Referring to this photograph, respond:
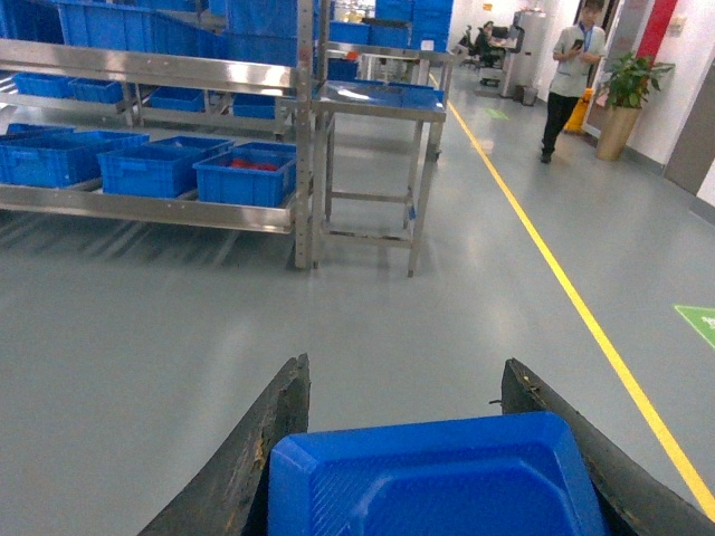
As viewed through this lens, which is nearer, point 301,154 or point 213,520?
point 213,520

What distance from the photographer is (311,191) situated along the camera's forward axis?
207.2 cm

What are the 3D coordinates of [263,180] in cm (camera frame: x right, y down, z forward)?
(-42.4, -40.2, 183.6)

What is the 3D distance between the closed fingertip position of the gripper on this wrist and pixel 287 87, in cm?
171.6

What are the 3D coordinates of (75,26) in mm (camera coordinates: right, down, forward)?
(-1034, -898, 1594)

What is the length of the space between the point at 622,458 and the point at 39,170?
2.324 meters

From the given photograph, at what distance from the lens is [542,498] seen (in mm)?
62

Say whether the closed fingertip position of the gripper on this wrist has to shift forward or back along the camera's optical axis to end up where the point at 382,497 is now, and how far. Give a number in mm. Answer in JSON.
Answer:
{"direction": "back", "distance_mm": 42}

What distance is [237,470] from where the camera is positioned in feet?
0.221

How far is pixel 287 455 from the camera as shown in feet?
0.211

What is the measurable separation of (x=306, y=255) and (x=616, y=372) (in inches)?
54.54

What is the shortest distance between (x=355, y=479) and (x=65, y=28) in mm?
2087

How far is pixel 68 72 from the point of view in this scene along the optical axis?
1601 mm

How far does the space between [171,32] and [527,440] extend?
2106mm

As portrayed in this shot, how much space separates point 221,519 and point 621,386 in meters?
1.890

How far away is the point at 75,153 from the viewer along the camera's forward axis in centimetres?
190.4

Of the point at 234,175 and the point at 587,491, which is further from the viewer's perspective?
the point at 234,175

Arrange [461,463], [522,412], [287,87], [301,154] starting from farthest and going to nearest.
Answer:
[301,154] → [287,87] → [522,412] → [461,463]

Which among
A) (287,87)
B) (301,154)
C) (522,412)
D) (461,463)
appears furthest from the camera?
(301,154)

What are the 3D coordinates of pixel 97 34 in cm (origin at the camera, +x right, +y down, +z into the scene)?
(-96.2, -87.7, 160.5)

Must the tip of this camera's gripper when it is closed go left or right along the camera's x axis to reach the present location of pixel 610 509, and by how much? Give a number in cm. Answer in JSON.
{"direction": "right", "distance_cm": 2.5}

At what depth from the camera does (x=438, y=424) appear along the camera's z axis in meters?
0.068

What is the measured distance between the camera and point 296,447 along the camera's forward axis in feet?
0.214

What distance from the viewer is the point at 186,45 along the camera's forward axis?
1.905 m

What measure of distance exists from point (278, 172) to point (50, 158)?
3.086 feet

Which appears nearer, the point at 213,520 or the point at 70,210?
the point at 213,520

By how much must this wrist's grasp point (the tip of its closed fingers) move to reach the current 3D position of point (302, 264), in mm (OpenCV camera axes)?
(-320, -94, 2058)
